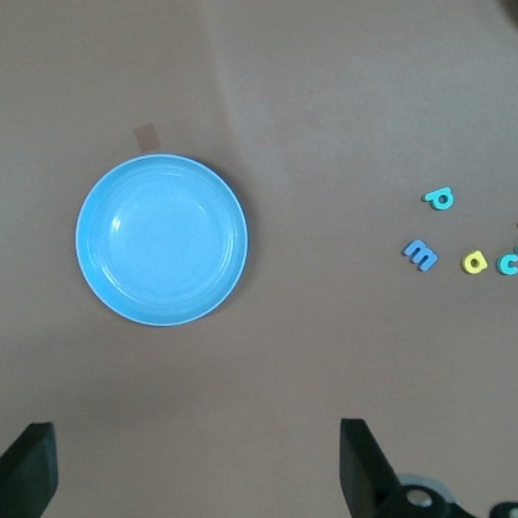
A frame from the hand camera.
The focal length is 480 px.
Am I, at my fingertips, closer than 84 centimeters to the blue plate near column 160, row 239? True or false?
true
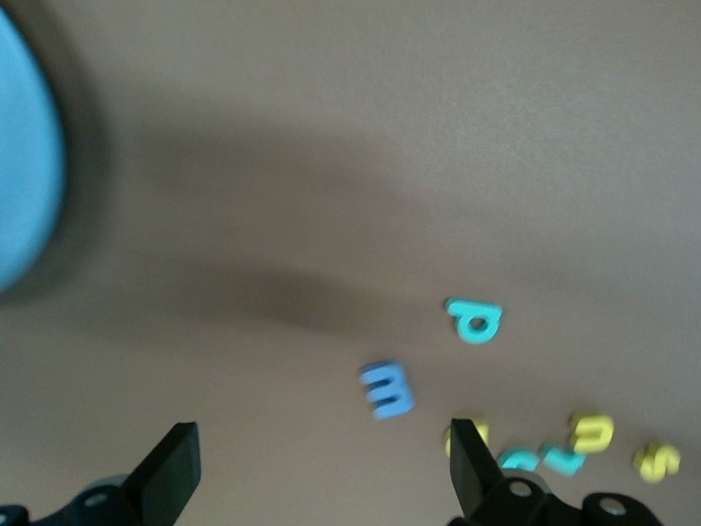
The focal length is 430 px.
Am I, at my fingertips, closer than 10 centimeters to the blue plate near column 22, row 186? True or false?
false
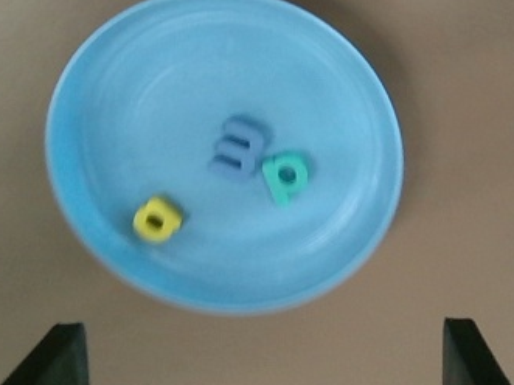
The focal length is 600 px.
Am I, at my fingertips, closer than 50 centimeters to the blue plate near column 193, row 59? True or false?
true
